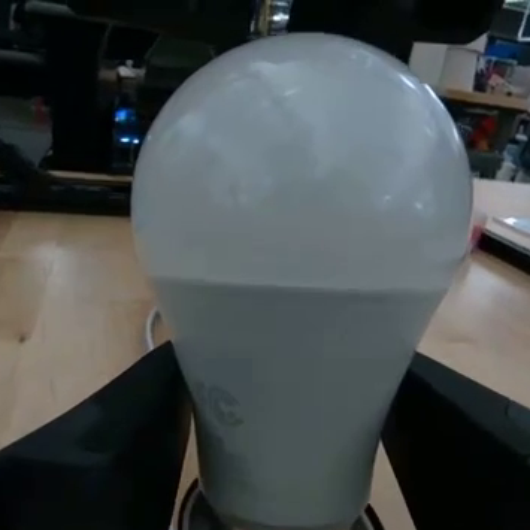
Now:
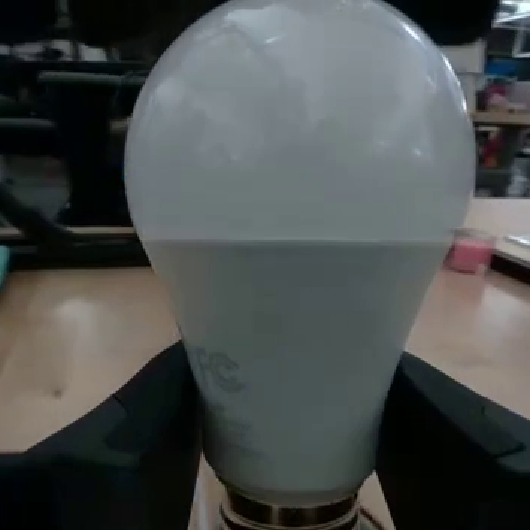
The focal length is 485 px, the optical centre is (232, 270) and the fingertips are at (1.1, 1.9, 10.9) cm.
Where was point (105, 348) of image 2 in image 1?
[78, 296]
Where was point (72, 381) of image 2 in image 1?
[39, 327]
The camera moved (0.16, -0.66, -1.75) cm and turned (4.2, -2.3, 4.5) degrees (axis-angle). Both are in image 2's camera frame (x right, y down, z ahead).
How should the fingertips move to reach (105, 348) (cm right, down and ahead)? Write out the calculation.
Match in image 1: (78, 296)
Lens distortion: small
Corrected for the turn = (78, 296) rotated by (-4.2, 2.3, -4.5) degrees = (102, 343)
Parallax in y = 343 − 348 = -5 px, too small to triangulate
Estimated depth ≈ 34.8 cm
Right of the camera = (x − centre x) × depth / focal length = (105 − 232) × 34.8 / 485 = -9.1 cm
Down from the camera = (y − centre y) × depth / focal length = (348 − 270) × 34.8 / 485 = 5.6 cm
Offset = (right, down, depth) − fingertips = (-9.1, 5.6, 34.8) − (1.1, 1.9, 10.9) = (-10.2, 3.7, 23.9) cm
Between the fingers? no
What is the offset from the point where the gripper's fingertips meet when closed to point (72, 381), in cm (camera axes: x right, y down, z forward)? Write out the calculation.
Match in image 1: (39, 327)
Lens distortion: small
Corrected for the turn = (39, 327) rotated by (-4.2, 2.3, -4.5) degrees = (65, 377)
Parallax in x = 65 − 72 = -7 px, too small to triangulate
Estimated depth ≈ 30.6 cm
Right of the camera = (x − centre x) × depth / focal length = (72 − 232) × 30.6 / 485 = -10.1 cm
Down from the camera = (y − centre y) × depth / focal length = (381 − 270) × 30.6 / 485 = 7.0 cm
Offset = (right, down, depth) − fingertips = (-10.1, 7.0, 30.6) − (1.1, 1.9, 10.9) = (-11.2, 5.1, 19.7) cm
Between the fingers? no
